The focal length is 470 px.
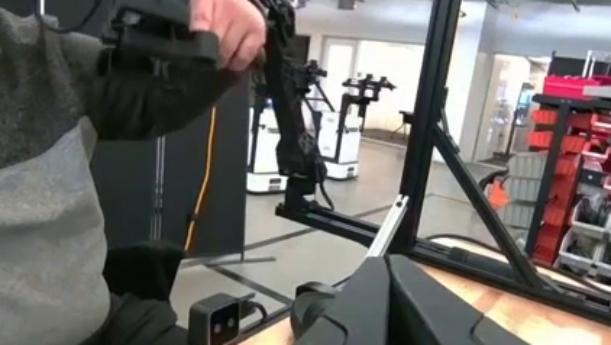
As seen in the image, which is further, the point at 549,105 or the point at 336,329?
the point at 549,105

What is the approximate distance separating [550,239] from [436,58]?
79.05 inches

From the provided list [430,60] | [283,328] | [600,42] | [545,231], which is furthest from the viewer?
[600,42]

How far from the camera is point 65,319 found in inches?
23.67

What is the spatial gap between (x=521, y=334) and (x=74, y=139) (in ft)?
2.04

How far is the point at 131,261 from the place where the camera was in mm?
883

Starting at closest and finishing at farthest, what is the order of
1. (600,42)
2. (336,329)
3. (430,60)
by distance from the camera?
(336,329) → (430,60) → (600,42)

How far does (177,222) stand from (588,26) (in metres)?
4.33

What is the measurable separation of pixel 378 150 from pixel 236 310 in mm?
4640

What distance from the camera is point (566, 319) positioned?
62.8 cm

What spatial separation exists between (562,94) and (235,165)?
5.864 feet

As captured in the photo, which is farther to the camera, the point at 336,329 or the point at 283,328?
the point at 283,328

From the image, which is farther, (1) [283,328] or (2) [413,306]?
(1) [283,328]

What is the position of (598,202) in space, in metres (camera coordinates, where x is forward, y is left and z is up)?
(2.071, -1.372, -0.138)

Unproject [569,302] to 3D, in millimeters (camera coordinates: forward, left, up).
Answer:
(650, -390, -191)

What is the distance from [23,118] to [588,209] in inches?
89.88

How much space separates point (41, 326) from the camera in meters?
0.57

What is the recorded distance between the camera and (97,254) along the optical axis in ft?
2.14

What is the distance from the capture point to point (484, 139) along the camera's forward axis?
4.90 m

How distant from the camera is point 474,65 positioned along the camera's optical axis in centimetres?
495.9

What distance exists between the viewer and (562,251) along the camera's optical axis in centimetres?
213.5

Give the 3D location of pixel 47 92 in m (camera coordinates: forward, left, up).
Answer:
(0.569, 0.302, 0.093)

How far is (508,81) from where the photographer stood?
4830 mm
